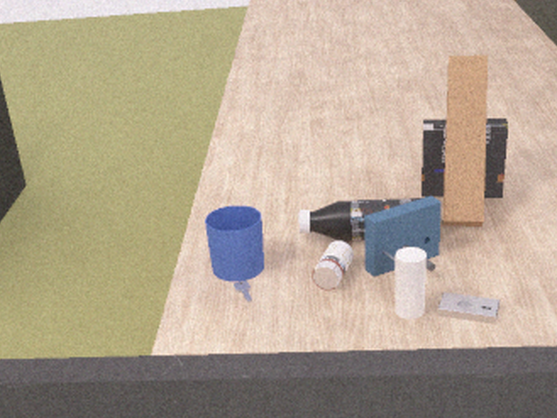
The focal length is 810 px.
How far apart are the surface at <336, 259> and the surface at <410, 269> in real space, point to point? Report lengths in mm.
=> 115
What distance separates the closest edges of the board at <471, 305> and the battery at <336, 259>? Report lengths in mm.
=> 116
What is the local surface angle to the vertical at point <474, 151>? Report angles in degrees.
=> 39
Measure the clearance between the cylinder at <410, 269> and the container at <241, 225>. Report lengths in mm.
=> 175
